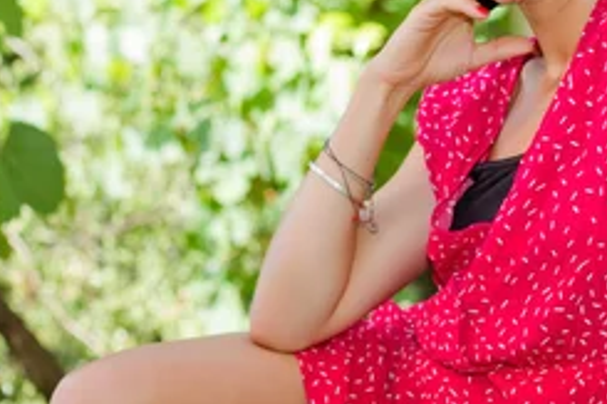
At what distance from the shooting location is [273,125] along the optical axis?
5.32 meters

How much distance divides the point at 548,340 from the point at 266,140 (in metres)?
3.10

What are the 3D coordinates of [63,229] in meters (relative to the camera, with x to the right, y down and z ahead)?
(-0.88, 0.10, 6.76)

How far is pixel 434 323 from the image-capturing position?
8.01 feet

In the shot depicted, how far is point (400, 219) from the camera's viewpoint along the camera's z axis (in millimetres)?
2634

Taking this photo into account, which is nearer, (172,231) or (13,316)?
(13,316)

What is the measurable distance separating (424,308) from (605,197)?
38 centimetres

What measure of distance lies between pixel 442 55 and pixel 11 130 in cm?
136

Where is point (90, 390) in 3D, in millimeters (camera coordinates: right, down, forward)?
(-280, 249, 2432)

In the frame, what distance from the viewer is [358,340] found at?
2542mm

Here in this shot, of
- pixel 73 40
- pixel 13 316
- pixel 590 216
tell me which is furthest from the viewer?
pixel 73 40

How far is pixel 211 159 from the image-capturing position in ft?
18.2

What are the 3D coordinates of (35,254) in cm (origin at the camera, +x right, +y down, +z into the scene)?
(-97, 19, 671)

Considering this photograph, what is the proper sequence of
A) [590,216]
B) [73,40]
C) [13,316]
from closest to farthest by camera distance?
1. [590,216]
2. [13,316]
3. [73,40]

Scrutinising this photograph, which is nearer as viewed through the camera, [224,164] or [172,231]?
[224,164]

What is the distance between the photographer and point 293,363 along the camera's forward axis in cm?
252

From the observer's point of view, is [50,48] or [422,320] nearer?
[422,320]

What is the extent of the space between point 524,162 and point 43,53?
437 centimetres

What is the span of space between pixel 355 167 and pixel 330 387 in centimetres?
31

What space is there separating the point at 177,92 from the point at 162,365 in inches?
136

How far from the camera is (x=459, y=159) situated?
254 cm

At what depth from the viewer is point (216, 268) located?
6130 millimetres

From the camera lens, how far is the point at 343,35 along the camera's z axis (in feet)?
17.0
